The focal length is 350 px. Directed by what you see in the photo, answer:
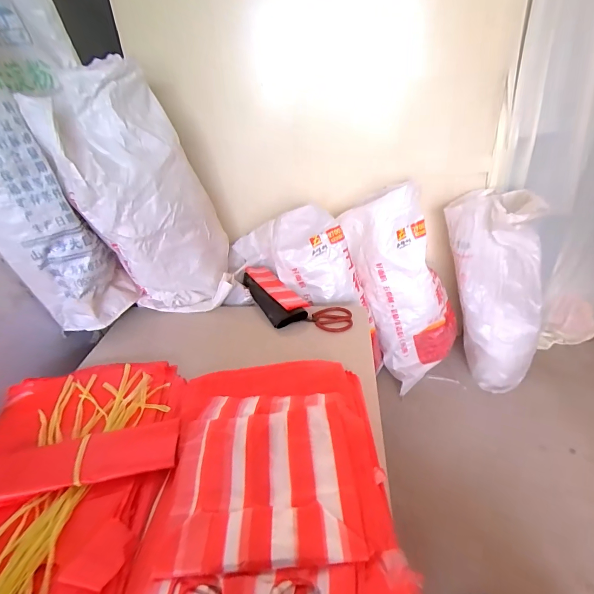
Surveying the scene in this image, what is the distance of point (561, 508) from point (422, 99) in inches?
54.39

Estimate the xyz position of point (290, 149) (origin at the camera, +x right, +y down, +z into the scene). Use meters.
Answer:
(-0.026, -0.560, 1.316)

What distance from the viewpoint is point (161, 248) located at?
1012 millimetres

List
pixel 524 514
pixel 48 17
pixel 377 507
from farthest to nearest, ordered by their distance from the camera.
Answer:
1. pixel 524 514
2. pixel 48 17
3. pixel 377 507

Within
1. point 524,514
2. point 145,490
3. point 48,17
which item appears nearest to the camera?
point 145,490

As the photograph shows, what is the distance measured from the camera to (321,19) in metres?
1.158

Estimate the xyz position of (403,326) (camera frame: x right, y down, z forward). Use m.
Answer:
(0.377, 0.105, 1.230)

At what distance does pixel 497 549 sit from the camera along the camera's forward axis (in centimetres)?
101.6

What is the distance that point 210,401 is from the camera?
0.772 meters

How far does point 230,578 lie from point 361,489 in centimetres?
23.3

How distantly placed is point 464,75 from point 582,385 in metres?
1.099

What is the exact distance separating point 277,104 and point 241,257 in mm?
568

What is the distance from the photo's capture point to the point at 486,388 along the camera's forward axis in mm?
1271

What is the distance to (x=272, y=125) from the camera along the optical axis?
1273 mm

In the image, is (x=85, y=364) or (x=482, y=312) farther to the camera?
(x=482, y=312)

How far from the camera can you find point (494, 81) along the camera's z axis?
3.620 ft

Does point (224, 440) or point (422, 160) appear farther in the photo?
point (422, 160)

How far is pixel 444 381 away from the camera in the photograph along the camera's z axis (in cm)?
131.8

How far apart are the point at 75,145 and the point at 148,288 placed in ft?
1.418

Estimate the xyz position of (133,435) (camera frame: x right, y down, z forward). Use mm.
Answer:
(-350, 296, 742)

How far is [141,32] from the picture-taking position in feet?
3.560

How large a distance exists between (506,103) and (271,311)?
1.004 m
